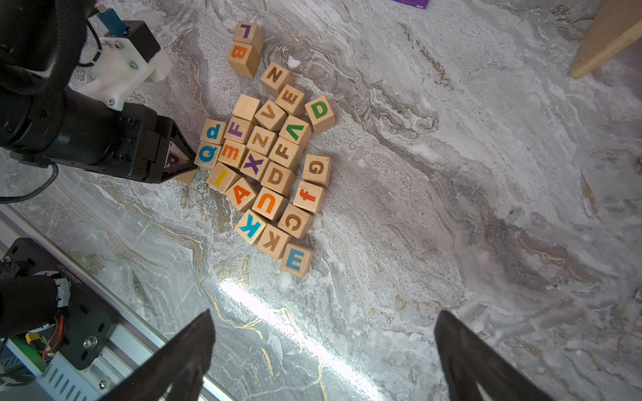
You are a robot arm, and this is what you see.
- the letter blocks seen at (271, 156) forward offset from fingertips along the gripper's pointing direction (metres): 0.21
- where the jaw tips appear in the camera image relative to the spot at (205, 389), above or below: above
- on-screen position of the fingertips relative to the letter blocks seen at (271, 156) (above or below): below
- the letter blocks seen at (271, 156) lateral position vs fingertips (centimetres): left 6
